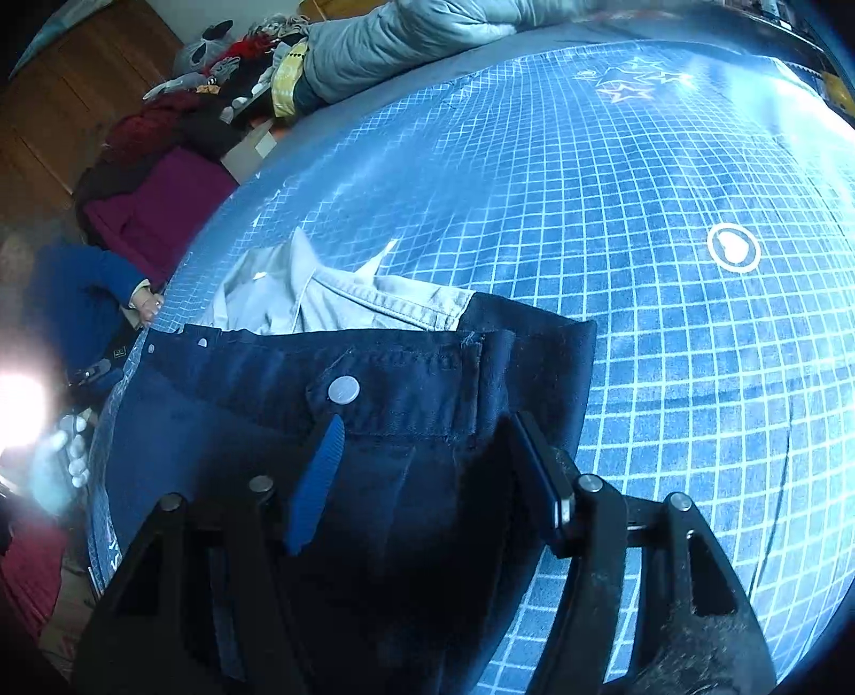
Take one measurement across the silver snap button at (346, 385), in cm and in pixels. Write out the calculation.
Actual size ≈ 1.5 cm
Opposite edges: (333, 402), (354, 377)
Apparent size = sqrt((354 - 333)^2 + (402 - 377)^2) = 33 px
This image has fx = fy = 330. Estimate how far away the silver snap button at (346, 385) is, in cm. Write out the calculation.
Depth = focal length * actual size / apparent size = 330 * 1.5 / 33 = 15.0 cm
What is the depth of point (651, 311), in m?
0.12
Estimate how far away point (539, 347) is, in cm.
12.6
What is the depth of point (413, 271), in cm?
19.7
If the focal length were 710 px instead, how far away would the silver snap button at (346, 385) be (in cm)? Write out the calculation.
Depth = focal length * actual size / apparent size = 710 * 1.5 / 33 = 32.3 cm
